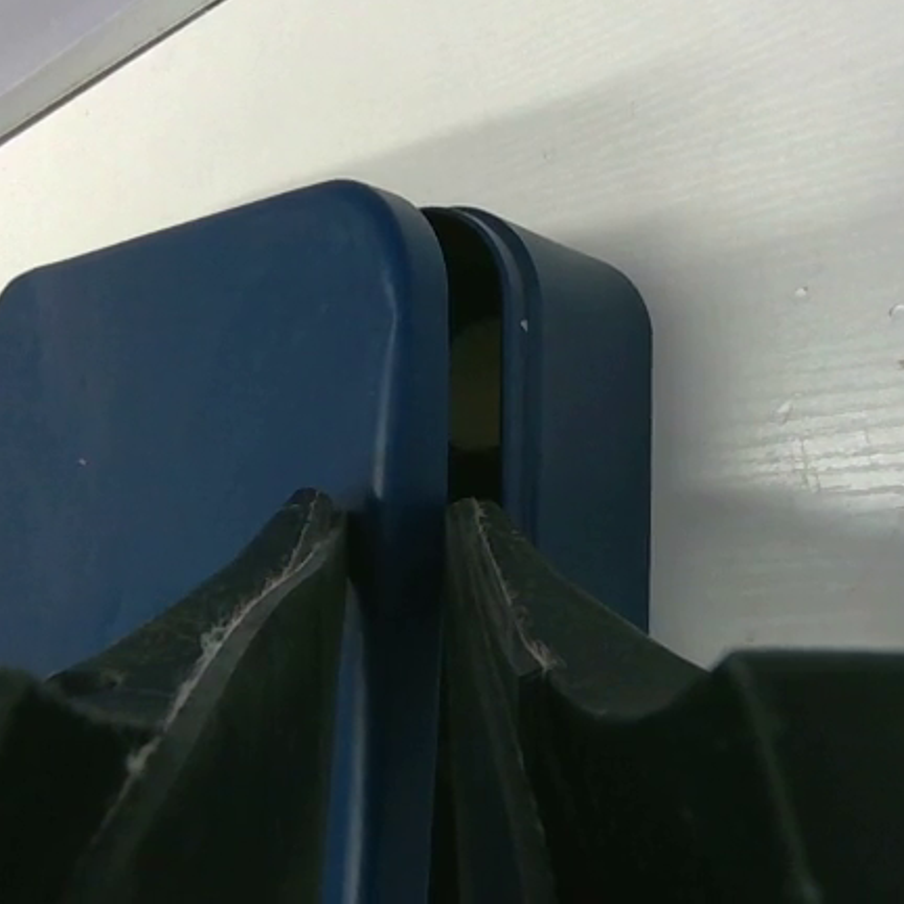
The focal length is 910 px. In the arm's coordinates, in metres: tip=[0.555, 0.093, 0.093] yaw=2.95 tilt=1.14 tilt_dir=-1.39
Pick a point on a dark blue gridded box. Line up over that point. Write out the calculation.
Dark blue gridded box: at (218, 375)
Spot straight below the gripper: (393, 511)
Error right in the picture ≈ -0.041 m
Error up in the picture ≈ 0.026 m
Picture right, in the arm's axes = (cos(yaw), sin(yaw)) = (cos(2.95), sin(2.95)) = (-0.982, 0.190)
Picture up, in the arm's axes = (-sin(yaw), cos(yaw)) = (-0.190, -0.982)
Move = error right × picture right + error up × picture up = -0.041 × (-0.982, 0.190) + 0.026 × (-0.190, -0.982) = (0.035, -0.033) m
New position = tip + move = (0.555, 0.093) + (0.035, -0.033) = (0.590, 0.060) m
Distance to move = √(0.035² + (-0.033)²) = 0.048 m
Already lined up (within 0.02 m)? 0.048 ≥ 0.02, so no
